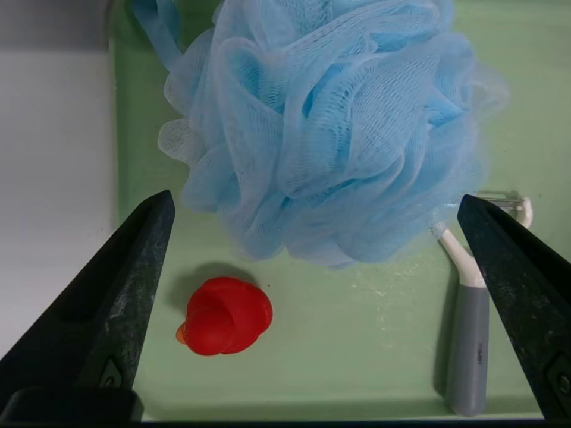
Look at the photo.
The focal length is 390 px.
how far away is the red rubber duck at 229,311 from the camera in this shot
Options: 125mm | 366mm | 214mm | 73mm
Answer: 214mm
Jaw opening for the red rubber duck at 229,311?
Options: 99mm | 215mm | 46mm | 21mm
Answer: 46mm
